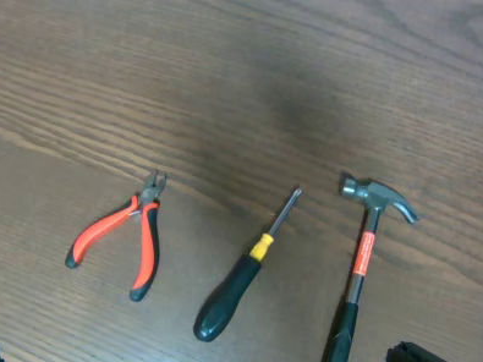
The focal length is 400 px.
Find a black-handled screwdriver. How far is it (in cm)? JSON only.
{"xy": [218, 311], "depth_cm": 31.3}
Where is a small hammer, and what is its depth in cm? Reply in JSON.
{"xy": [378, 196], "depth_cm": 33.1}
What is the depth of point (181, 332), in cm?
32.2
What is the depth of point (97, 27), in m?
0.394
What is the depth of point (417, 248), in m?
0.330
